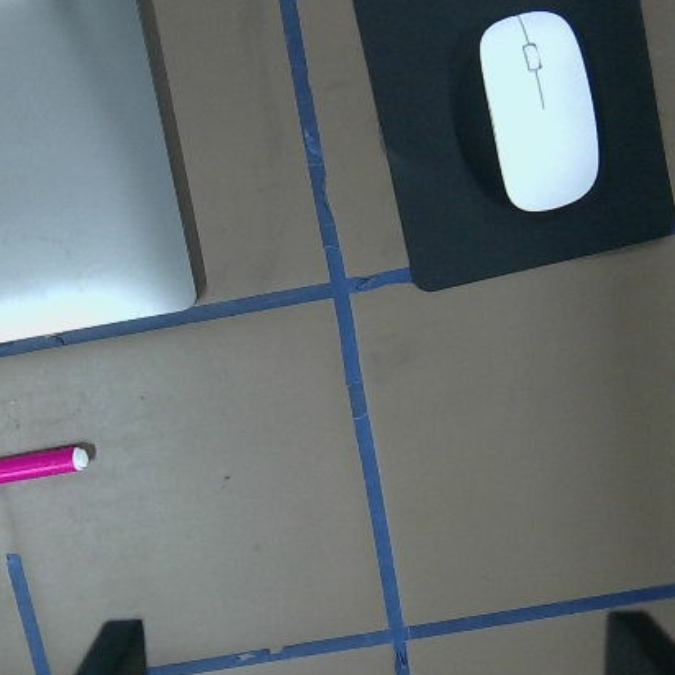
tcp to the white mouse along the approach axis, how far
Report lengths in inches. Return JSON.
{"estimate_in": 11.8}
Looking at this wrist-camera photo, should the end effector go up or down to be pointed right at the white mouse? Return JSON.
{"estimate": "up"}
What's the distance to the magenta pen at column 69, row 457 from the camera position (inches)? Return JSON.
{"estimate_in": 19.2}
